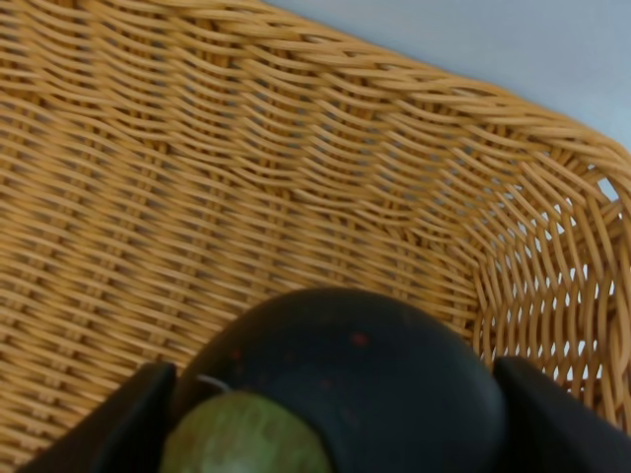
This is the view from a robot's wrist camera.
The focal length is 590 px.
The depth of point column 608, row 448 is 10 cm.
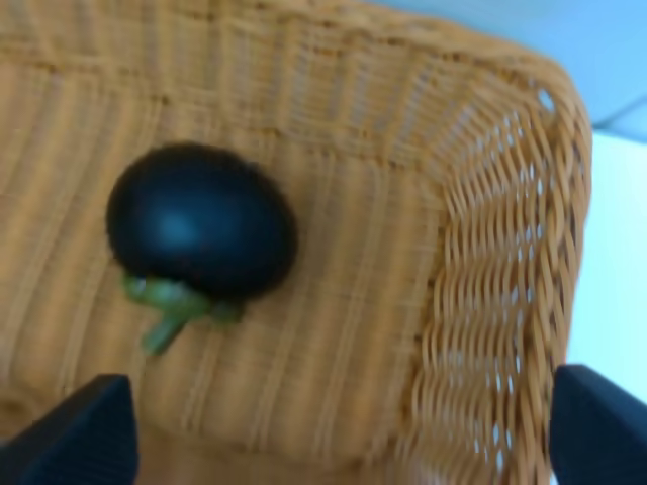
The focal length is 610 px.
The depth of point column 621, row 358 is 30 cm.
